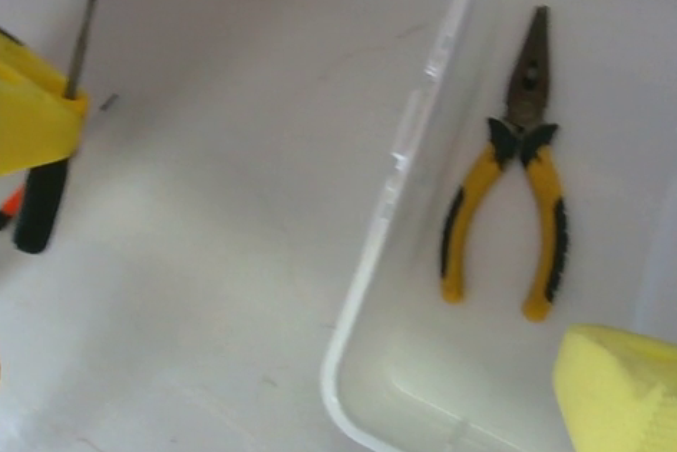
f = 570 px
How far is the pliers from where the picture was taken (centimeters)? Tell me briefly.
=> Looks like 28.6 centimeters.
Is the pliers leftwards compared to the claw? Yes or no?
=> No.
